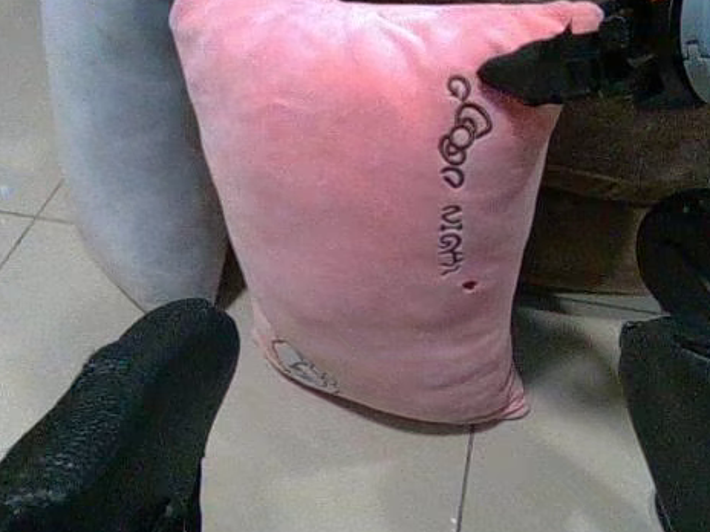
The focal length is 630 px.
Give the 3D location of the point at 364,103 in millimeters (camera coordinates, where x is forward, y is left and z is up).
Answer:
(359, -6, 93)

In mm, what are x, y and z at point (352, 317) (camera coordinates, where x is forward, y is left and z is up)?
(464, 1, -38)

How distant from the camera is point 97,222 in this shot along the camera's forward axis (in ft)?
1.92

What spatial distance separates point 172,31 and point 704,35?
34.8 cm

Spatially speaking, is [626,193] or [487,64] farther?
[626,193]

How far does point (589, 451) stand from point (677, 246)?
0.28 m

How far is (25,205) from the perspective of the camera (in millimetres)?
777

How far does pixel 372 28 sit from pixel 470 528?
42.1cm

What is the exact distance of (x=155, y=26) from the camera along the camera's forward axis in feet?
1.47

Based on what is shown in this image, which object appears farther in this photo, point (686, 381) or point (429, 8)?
point (429, 8)

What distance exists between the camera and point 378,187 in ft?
1.25

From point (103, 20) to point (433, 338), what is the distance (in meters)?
0.33

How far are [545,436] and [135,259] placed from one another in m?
0.42

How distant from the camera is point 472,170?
36.1 centimetres

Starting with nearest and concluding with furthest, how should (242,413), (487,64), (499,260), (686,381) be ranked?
(686,381)
(487,64)
(499,260)
(242,413)

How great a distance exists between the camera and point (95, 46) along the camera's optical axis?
0.47 metres

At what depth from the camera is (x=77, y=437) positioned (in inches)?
2.47

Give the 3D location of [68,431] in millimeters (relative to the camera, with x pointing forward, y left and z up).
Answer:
(63, 29, -17)

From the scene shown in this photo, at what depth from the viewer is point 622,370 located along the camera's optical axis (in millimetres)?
103

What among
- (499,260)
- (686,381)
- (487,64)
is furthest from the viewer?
(499,260)

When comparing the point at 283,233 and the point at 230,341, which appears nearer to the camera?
the point at 230,341

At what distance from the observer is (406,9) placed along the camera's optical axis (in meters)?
0.35

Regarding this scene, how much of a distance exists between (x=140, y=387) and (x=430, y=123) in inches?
12.04
